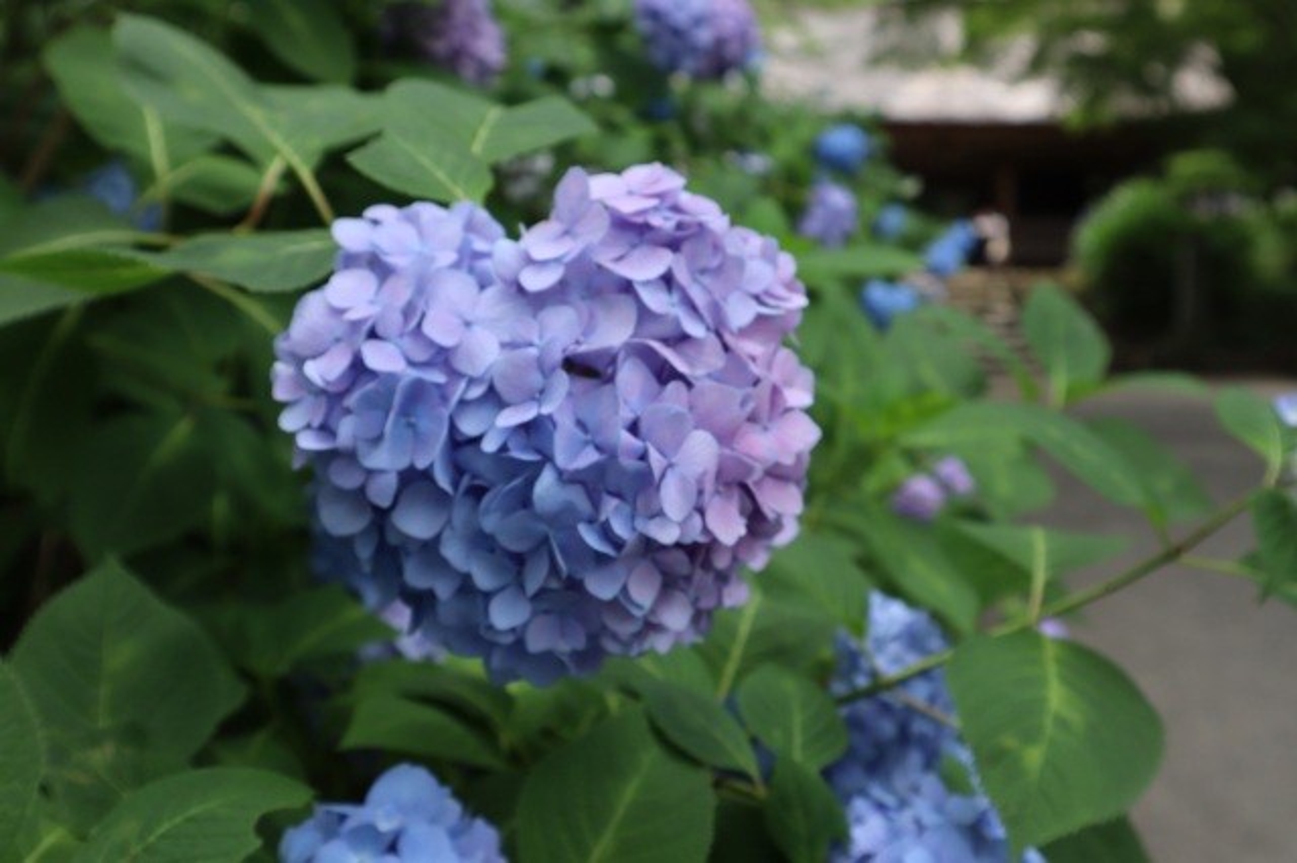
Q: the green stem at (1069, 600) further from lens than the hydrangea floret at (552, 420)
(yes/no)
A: Yes
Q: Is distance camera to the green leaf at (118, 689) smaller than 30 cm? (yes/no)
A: No
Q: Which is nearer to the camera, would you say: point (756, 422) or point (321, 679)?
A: Point (756, 422) is in front.
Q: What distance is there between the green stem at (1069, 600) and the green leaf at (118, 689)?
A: Roughly 33.6 cm in a straight line.
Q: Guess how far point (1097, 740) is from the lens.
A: Its depth is about 70.8 cm.
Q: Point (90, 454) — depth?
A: It's roughly 101.2 cm from the lens.
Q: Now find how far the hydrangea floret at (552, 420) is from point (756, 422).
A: About 6.5 cm, straight-line.
